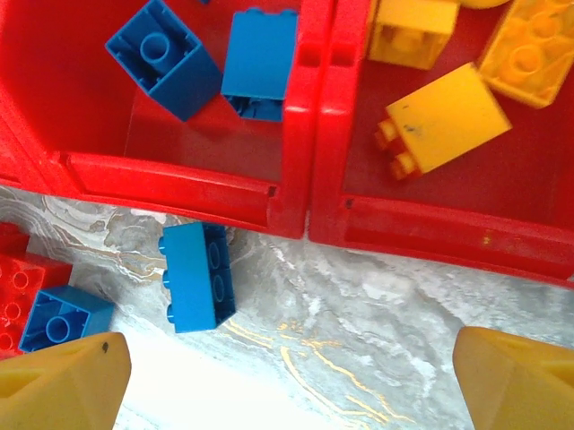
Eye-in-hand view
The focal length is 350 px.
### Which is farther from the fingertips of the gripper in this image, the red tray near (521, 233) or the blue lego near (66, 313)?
The blue lego.

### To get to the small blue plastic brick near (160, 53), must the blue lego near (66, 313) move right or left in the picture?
Right.

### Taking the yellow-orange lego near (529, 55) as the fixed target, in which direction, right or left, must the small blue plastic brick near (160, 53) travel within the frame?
Right.

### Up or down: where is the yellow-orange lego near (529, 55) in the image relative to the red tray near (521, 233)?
Up.

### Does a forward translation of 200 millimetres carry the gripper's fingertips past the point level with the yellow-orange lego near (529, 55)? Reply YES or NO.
YES.

